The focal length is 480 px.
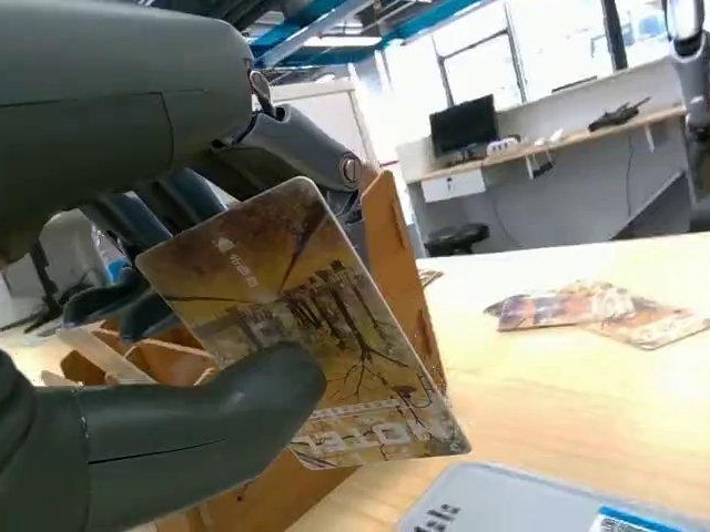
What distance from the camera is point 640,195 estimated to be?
7.780 ft

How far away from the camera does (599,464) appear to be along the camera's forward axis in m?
0.20

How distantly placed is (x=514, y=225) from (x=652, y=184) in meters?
0.66

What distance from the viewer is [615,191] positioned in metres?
2.43

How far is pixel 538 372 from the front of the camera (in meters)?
0.28

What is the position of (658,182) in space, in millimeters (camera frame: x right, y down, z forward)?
(1387, -385, 2316)

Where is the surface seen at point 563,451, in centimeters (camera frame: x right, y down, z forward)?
(8.9, 8.0, 21.3)

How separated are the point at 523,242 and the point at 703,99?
1.17 m

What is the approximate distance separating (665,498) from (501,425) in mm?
77

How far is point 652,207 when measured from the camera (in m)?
2.34

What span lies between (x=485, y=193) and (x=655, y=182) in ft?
2.62

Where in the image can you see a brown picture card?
(307,321)

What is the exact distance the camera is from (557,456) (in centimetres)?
21.2

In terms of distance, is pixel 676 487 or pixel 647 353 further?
pixel 647 353

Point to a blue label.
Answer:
(632, 523)

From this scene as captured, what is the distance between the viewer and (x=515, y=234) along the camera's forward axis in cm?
275.8

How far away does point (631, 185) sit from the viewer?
7.819 feet

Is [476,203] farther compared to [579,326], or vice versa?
[476,203]

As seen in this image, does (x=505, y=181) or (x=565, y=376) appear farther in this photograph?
(x=505, y=181)
